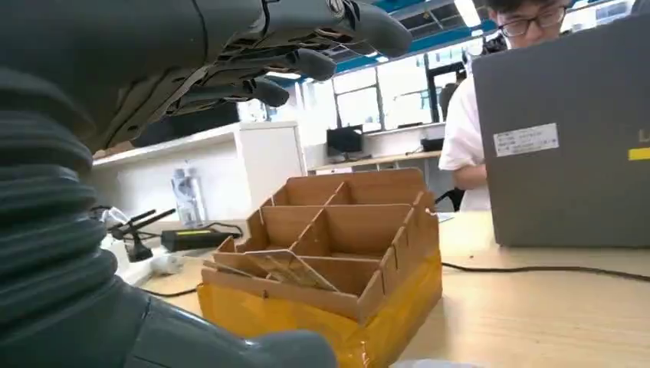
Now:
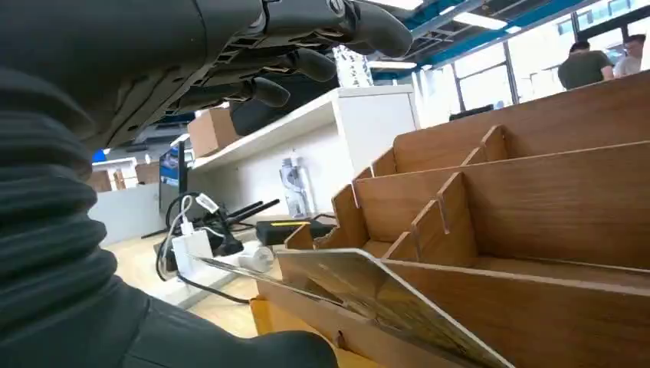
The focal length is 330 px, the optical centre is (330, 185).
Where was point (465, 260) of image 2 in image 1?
[324, 254]
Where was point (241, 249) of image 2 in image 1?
[150, 256]
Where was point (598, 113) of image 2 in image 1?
[384, 184]
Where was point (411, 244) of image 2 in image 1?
[298, 247]
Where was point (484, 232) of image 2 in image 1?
[334, 240]
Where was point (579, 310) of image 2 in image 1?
[356, 269]
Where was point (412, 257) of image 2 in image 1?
[298, 254]
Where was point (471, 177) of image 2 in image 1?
[329, 212]
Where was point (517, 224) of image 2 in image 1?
[348, 236]
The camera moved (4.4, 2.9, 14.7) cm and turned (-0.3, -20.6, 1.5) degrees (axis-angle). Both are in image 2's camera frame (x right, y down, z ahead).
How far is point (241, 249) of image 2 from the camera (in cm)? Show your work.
Match in image 1: (150, 256)
Lens distortion: small
Corrected for the turn = (150, 256) rotated by (0.3, 20.6, -1.5) degrees = (285, 249)
Shift in x = 285 - 241 = 44 px
Pixels from centre = 285 - 330 = -45 px
Depth = (focal length × move right - pixels from centre × move ahead) / shift = (330 × 4.4 - (-45) × 14.7) / 44 = (1452 - (-661.5)) / 44 = 2113.5 / 44 = 48.0 cm
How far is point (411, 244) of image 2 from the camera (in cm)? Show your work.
Match in image 1: (298, 247)
Lens distortion: small
Corrected for the turn = (298, 247) rotated by (0.3, 20.6, -1.5) degrees = (420, 246)
Shift in x = 420 - 411 = 9 px, too small to triangulate
Depth ≈ 15.8 cm
